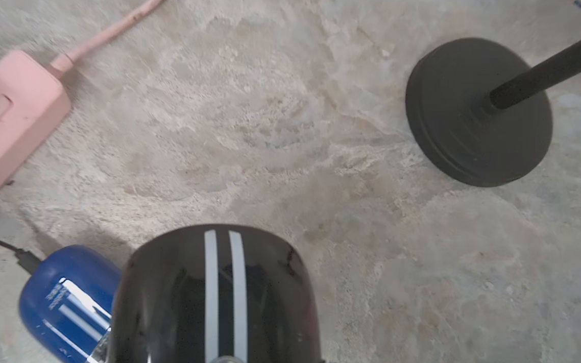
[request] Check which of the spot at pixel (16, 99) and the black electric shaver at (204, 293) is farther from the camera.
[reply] the spot at pixel (16, 99)
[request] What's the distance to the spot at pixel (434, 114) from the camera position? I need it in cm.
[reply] about 29.4 centimeters
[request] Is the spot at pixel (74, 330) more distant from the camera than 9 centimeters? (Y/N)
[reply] Y
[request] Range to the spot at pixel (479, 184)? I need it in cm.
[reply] about 30.5 centimeters
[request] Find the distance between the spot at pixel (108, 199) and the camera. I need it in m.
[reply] about 0.215 meters
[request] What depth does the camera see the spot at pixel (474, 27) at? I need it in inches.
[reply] about 13.7 inches
